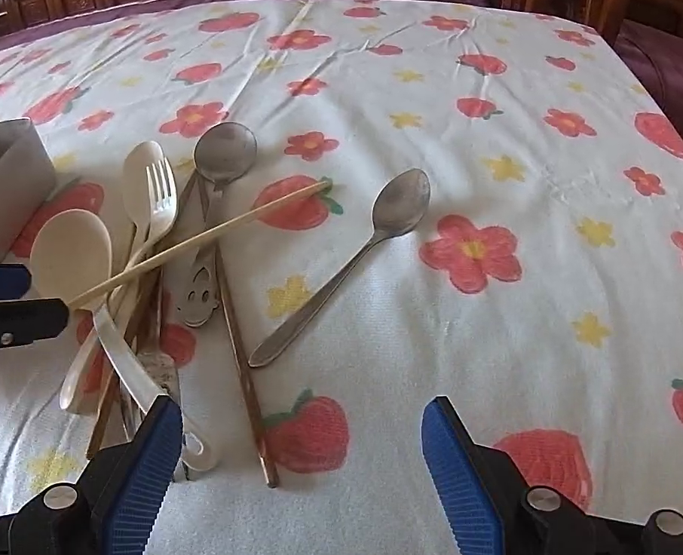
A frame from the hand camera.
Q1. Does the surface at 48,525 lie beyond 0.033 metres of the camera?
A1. yes

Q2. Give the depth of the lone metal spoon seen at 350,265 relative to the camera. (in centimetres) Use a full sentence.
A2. In this image, the depth of the lone metal spoon seen at 350,265 is roughly 23.5 centimetres.

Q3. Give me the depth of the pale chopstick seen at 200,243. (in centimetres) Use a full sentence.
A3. The depth of the pale chopstick seen at 200,243 is 24.1 centimetres.

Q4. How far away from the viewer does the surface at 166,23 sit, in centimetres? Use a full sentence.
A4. From the viewpoint of this photo, the surface at 166,23 is 54.5 centimetres away.

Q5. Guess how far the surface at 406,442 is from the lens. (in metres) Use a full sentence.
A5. The range from the camera to the surface at 406,442 is 0.174 metres.

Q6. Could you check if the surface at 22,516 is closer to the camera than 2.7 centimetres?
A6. no

